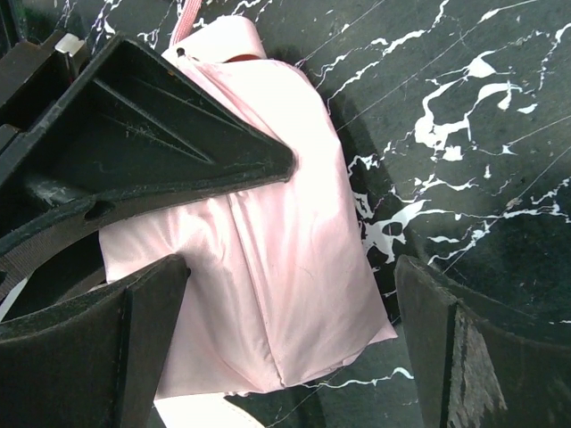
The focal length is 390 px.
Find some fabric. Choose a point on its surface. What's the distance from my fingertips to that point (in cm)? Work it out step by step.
Where the fingertips would meet: pixel (288, 263), depth: about 14.9 cm
Fabric: pixel (283, 316), depth: about 13.9 cm
Ahead = object depth - fingertip depth = 13.9 - 14.9 = -1.0 cm
Right of the fingertips: about -0.1 cm
Down from the fingertips: about 1.8 cm
Total distance = sqrt(ahead^2 + right^2 + down^2) = sqrt((-1.0)^2 + (-0.1)^2 + 1.8^2) = 2.1 cm
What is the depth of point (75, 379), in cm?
7.8
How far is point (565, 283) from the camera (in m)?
0.140
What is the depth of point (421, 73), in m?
0.163
